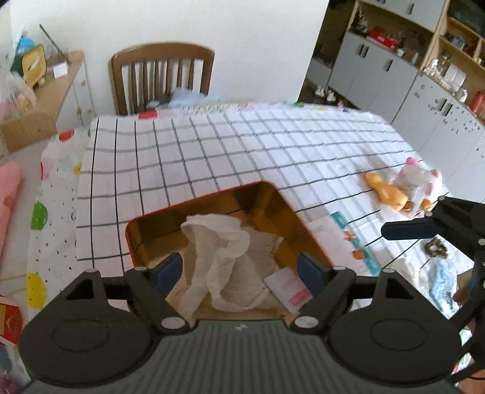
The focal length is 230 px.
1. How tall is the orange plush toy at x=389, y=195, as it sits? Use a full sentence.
The orange plush toy at x=389, y=195 rises 4.3 centimetres from the table.
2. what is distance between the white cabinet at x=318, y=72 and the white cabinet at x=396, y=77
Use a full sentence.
From the white cabinet at x=318, y=72 to the white cabinet at x=396, y=77 it is 116.4 centimetres.
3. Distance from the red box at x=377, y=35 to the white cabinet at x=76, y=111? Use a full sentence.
The white cabinet at x=76, y=111 and the red box at x=377, y=35 are 274.1 centimetres apart.
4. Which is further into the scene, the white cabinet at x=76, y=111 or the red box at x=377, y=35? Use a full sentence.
Of the pair the white cabinet at x=76, y=111 and the red box at x=377, y=35, the one farther out is the red box.
